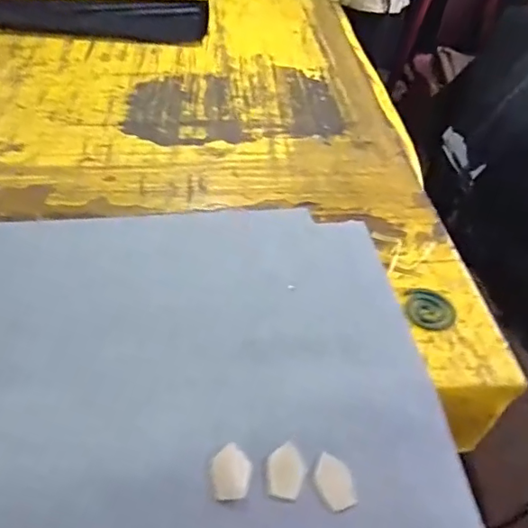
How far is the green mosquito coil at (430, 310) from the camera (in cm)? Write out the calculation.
Edges: (404, 310), (455, 310)
Physical size ≈ 7.1 cm
Apparent size = 455 - 404 = 51 px
Focal length ≈ 530 px
Depth = focal length * physical size / apparent size = 530 * 7.1 / 51 = 73.8 cm
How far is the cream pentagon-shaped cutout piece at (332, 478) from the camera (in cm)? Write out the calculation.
Edges: (321, 453), (348, 508)
Physical size ≈ 6.3 cm
Apparent size = sqrt((348 - 321)^2 + (508 - 453)^2) = 61 px
Depth = focal length * physical size / apparent size = 530 * 6.3 / 61 = 54.7 cm
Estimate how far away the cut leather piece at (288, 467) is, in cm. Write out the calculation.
Edges: (288, 441), (288, 500)
Physical size ≈ 6.1 cm
Apparent size = 500 - 441 = 59 px
Depth = focal length * physical size / apparent size = 530 * 6.1 / 59 = 54.8 cm
